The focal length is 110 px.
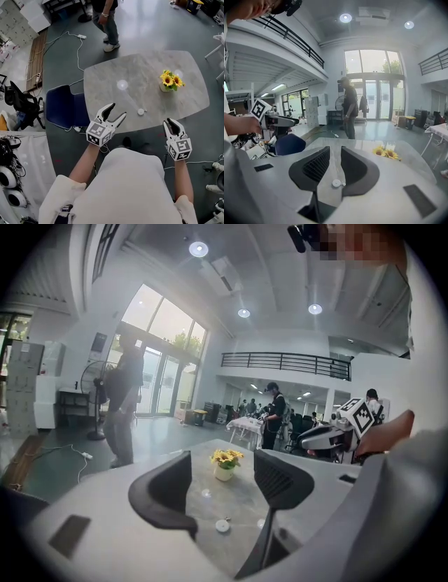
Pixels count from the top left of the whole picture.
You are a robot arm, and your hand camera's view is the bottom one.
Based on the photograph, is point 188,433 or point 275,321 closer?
point 188,433

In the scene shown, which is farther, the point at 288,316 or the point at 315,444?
the point at 288,316

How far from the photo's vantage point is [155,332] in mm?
2827

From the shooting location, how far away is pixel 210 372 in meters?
5.337

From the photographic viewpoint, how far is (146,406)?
3.175 meters

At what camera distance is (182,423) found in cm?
361.1

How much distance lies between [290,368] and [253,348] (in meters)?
2.095

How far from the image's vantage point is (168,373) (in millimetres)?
3708

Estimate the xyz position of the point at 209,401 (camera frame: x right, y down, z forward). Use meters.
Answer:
(-0.696, -0.002, 5.686)

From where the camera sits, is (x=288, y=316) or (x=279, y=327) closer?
(x=288, y=316)

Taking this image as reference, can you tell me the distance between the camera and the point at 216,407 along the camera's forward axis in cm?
500.9

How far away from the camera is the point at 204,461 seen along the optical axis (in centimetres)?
67.3

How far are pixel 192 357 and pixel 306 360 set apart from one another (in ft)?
16.500

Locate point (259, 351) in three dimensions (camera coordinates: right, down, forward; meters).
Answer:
(1.790, -2.467, 4.786)

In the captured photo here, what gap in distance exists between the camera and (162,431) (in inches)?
104.21

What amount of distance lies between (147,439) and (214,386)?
4.373 metres

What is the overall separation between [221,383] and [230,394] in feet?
4.871
